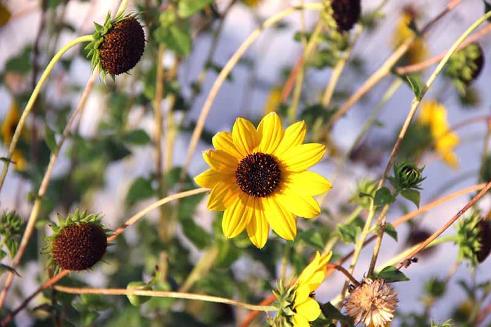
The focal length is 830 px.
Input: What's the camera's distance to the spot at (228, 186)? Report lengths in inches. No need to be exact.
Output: 16 inches.
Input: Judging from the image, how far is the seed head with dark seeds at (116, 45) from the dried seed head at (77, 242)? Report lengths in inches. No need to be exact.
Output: 4 inches.
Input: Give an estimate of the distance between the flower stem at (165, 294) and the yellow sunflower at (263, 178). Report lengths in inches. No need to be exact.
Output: 3 inches.
